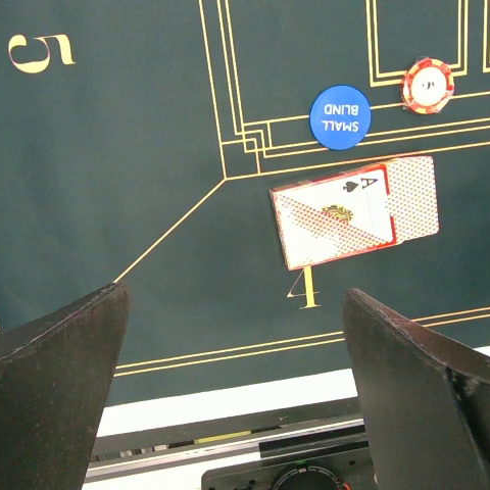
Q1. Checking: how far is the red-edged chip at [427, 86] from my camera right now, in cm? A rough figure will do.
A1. About 31cm

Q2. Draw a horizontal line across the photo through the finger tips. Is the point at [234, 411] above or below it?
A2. Below

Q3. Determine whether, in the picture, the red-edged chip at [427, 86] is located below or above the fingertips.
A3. Above

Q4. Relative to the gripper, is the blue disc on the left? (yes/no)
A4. No

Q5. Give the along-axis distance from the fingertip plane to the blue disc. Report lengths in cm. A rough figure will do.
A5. About 20cm

